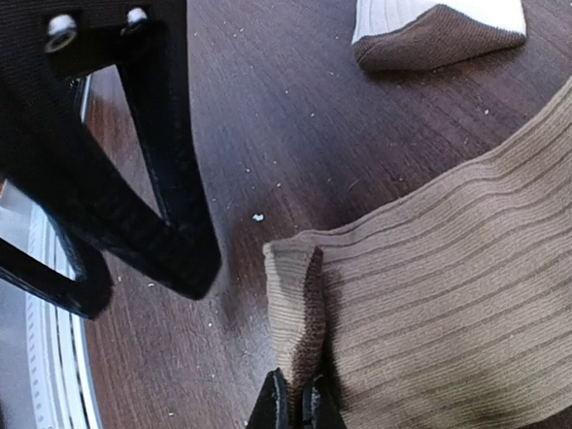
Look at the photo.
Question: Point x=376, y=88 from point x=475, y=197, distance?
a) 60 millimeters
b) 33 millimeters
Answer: a) 60 millimeters

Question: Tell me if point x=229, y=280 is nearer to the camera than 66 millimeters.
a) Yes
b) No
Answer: b) No

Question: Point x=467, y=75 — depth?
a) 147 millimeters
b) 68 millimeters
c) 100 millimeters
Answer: c) 100 millimeters

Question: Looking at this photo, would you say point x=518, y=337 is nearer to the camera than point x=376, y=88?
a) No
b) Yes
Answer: b) Yes

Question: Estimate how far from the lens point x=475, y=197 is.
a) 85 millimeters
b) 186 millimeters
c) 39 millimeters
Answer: a) 85 millimeters

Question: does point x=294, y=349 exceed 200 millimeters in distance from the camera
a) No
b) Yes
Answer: a) No

